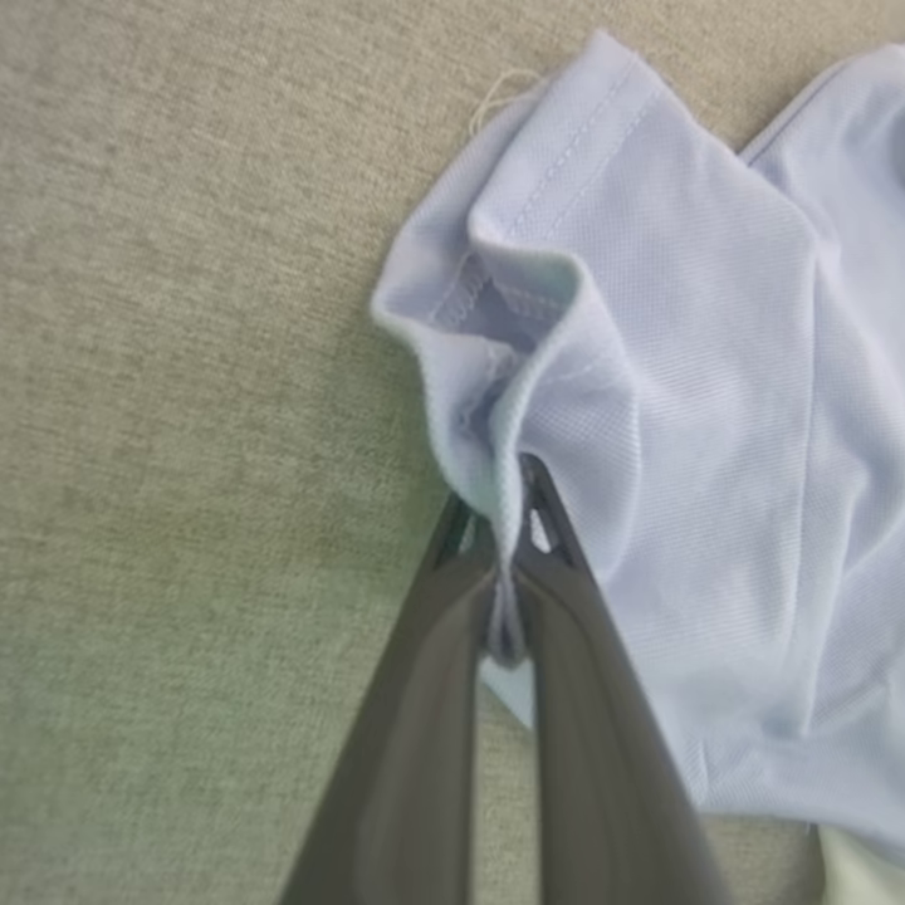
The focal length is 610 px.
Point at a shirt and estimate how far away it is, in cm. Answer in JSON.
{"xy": [872, 439], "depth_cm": 15.9}
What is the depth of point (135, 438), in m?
0.100
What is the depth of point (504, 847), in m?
0.127
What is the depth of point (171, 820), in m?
0.107
